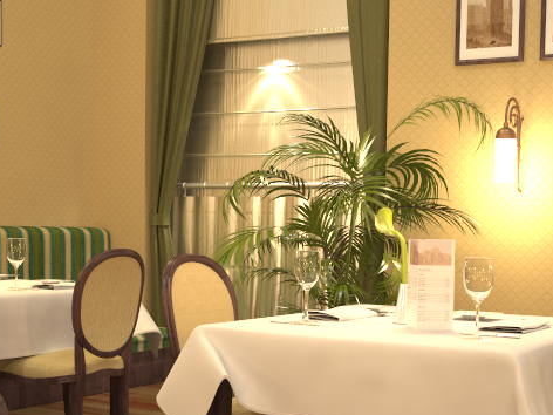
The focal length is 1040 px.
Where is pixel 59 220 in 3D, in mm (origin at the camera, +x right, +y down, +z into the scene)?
(-1501, 99, 7287)

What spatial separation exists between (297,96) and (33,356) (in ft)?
10.1

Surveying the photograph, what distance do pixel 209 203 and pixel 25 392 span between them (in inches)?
77.8

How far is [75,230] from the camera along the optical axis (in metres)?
7.20

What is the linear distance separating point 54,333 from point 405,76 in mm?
2758

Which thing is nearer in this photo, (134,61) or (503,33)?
(503,33)

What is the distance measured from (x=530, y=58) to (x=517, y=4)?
0.31m

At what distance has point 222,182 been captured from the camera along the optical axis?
7.25 meters

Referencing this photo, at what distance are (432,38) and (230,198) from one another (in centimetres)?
159

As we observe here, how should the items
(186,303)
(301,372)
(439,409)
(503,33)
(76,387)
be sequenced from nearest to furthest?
1. (439,409)
2. (301,372)
3. (186,303)
4. (76,387)
5. (503,33)

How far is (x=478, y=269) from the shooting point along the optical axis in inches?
112

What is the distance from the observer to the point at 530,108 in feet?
19.2

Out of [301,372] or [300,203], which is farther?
[300,203]

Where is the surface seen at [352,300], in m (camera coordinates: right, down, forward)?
(0.40, 0.49, 5.47)

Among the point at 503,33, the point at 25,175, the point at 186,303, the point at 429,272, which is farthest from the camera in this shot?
the point at 25,175

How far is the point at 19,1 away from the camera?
700 centimetres

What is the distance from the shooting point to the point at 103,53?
754 centimetres

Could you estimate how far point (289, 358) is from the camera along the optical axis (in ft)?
9.66

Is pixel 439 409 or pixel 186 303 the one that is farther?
pixel 186 303

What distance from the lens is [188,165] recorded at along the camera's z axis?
24.3ft

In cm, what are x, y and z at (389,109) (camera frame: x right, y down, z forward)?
(68, -59, 631)

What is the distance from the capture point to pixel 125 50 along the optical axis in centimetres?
743

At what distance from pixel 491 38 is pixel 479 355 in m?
3.65
